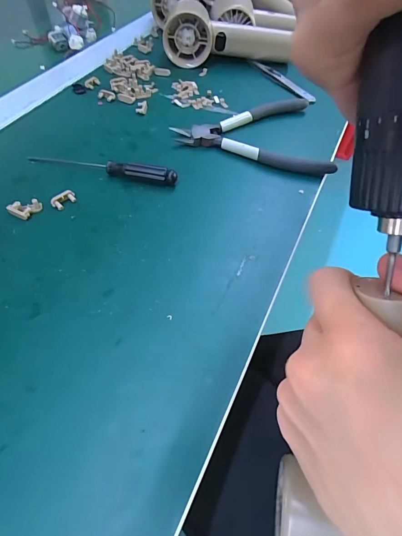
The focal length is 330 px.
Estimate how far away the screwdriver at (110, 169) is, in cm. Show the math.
Opposite edges: (29, 157), (176, 181)
Real size parallel to the image plane ~ 13.0 cm
Apparent size = sqrt((176 - 29)**2 + (181 - 157)**2) = 149 px
Depth = focal length * real size / apparent size = 330 * 13.0 / 149 = 28.8 cm
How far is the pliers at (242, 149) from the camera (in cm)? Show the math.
Opposite edges: (169, 128), (337, 170)
Real size parallel to the image plane ~ 17.4 cm
Apparent size = sqrt((337 - 169)**2 + (170 - 128)**2) = 173 px
Depth = focal length * real size / apparent size = 330 * 17.4 / 173 = 33.2 cm
